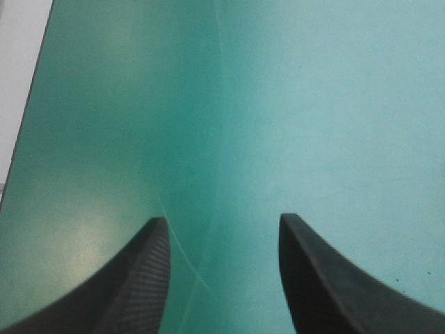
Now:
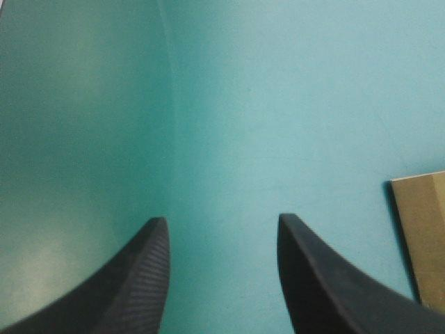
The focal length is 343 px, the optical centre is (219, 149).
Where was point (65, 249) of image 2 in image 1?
[118, 219]
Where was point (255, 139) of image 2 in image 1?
[304, 118]
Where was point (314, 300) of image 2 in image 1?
on the gripper
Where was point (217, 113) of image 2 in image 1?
[266, 91]
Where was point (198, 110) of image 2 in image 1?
[246, 88]
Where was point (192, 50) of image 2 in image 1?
[242, 26]
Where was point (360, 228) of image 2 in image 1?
[414, 214]
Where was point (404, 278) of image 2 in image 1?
out of view
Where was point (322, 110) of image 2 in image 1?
[378, 89]
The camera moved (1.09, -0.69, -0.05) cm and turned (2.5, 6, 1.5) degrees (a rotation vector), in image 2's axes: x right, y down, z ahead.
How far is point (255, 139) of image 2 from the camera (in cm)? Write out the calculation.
Same point in image 1: (304, 118)
Lens distortion: small
Without the rotation = (304, 118) rotated by (-2.5, -6, -1.5) degrees = (266, 132)
Shift in x = 266 − 255 = 11 px
Pixels from centre = 266 − 219 = 47 px
Depth = (focal length × move right − pixels from centre × move ahead) ÷ shift = (343 × 1.09 − 47 × (-0.05)) ÷ 11 = (373.87 − (-2.35)) ÷ 11 = 376.22 ÷ 11 = 34.2 cm
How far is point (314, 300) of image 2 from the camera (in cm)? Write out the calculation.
Same point in image 1: it moves with the camera, so can't triangulate
Depth ≈ 7.9 cm
